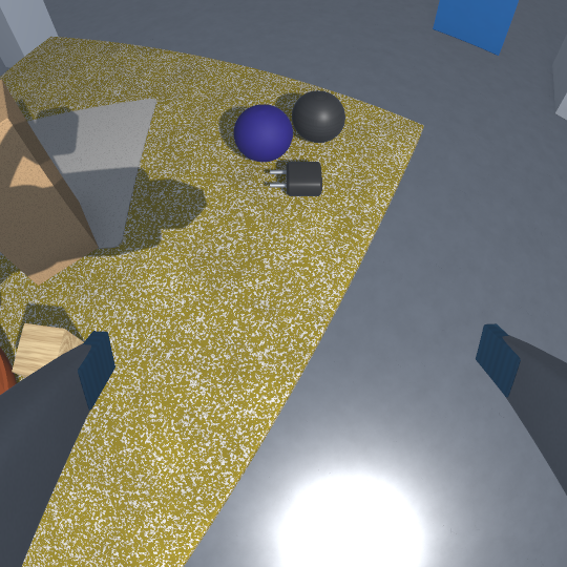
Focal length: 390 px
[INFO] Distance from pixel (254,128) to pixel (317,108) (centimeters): 7.6
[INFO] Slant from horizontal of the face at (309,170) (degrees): 0
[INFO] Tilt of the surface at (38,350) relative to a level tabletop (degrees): 0
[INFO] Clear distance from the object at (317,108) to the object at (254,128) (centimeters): 0.7
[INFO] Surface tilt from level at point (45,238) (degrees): 90
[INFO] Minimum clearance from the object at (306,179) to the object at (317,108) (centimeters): 3.3
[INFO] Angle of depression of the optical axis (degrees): 64
